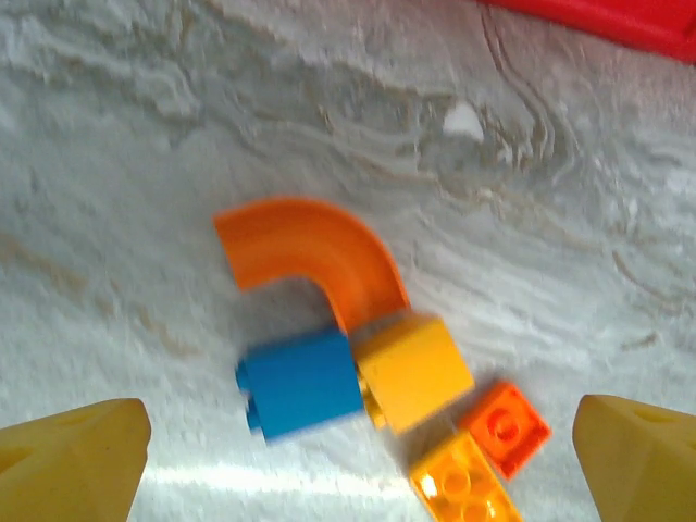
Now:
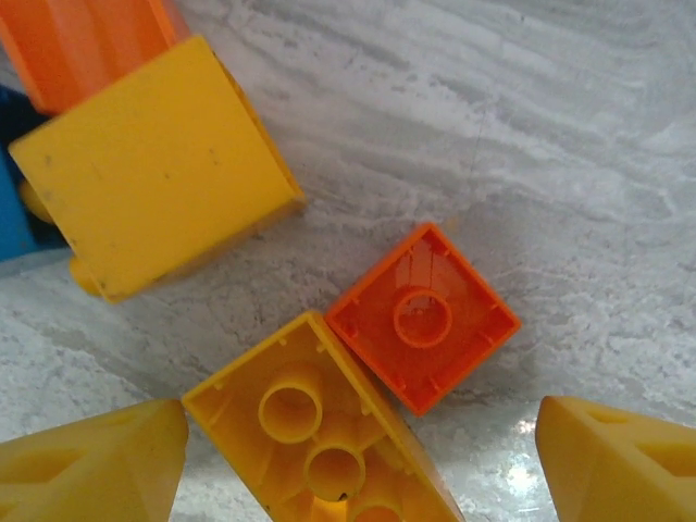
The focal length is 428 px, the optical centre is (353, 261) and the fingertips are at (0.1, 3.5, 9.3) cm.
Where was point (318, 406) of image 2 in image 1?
[468, 481]
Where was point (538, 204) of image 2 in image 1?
[551, 366]
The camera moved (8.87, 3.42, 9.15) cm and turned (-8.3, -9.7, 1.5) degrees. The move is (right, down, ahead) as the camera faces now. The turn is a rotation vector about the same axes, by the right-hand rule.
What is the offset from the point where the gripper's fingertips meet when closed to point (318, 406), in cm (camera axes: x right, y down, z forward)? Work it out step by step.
Same point in image 1: (468, 481)
Lens distortion: small
Corrected for the turn = (468, 481) rotated by (8.3, 9.7, -1.5) degrees = (545, 414)
Parallax in x = 545 − 318 = 227 px
Pixels from centre = 545 − 353 = 192 px
Depth = (focal length × move right − pixels from centre × move ahead) / parallax = (428 × 8.87 − 192 × 9.15) / 227 = (3796.36 − 1756.8) / 227 = 2039.56 / 227 = 9.0 cm
Right of the camera = (x − centre x) × depth / focal length = (318 − 353) × 9.0 / 428 = -0.7 cm
Down from the camera = (y − centre y) × depth / focal length = (406 − 261) × 9.0 / 428 = 3.0 cm
From the fingertips = (right, down, depth) − fingertips = (-0.7, 3.0, 9.0) − (0.1, 3.5, 9.3) = (-0.8, -0.5, -0.3) cm
Would closing now pinch that exact spot? yes
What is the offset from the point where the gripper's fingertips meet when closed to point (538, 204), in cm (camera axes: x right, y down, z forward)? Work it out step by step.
Same point in image 1: (551, 366)
Lens distortion: small
Corrected for the turn = (551, 366) rotated by (8.3, 9.7, -1.5) degrees = (643, 303)
Parallax in x = 643 − 538 = 105 px
Pixels from centre = 643 − 353 = 290 px
Depth = (focal length × move right − pixels from centre × move ahead) / parallax = (428 × 8.87 − 290 × 9.15) / 105 = (3796.36 − 2653.5) / 105 = 1142.86 / 105 = 10.9 cm
Right of the camera = (x − centre x) × depth / focal length = (538 − 353) × 10.9 / 428 = 4.7 cm
Down from the camera = (y − centre y) × depth / focal length = (204 − 261) × 10.9 / 428 = -1.5 cm
From the fingertips = (right, down, depth) − fingertips = (4.7, -1.5, 10.9) − (0.1, 3.5, 9.3) = (4.6, -5.0, 1.6) cm
Would closing now pinch that exact spot? no
